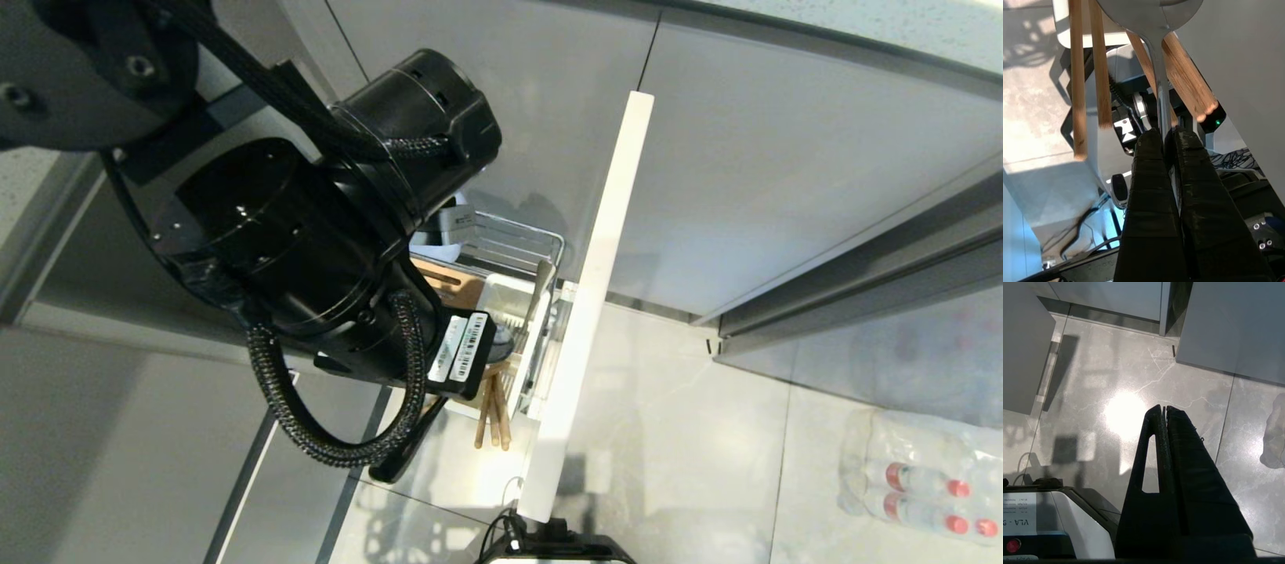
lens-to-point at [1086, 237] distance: 1.717 m
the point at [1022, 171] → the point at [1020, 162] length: 0.053 m
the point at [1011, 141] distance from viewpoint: 1.017 m
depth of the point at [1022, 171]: 1.142 m
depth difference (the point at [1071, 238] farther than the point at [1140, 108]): 0.882 m
